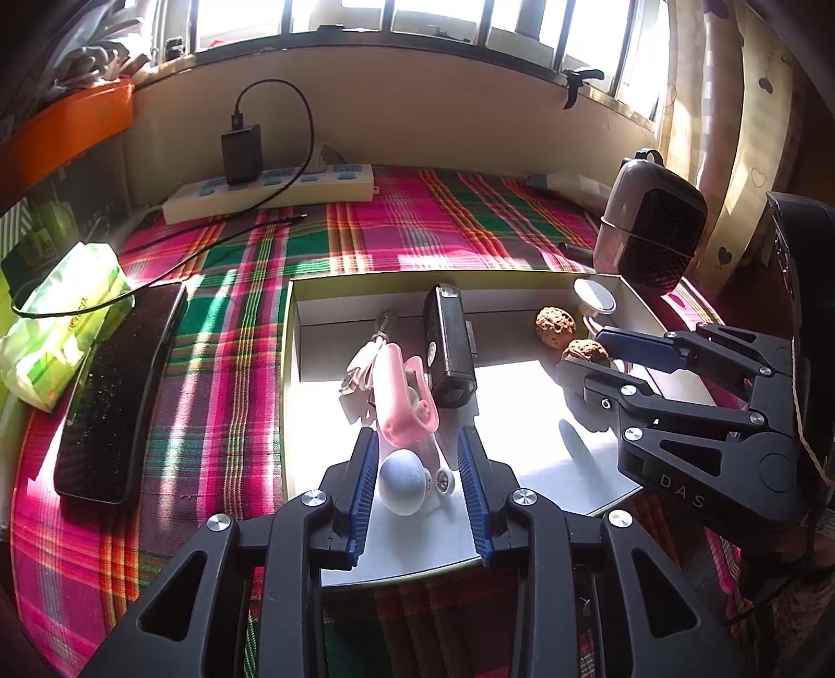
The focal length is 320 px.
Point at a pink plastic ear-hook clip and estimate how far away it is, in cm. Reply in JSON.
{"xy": [407, 413], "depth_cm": 13.0}
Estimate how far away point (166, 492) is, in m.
0.108
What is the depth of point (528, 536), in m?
0.066
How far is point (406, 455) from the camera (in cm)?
11.7
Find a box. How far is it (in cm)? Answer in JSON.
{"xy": [558, 443], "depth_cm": 15.4}
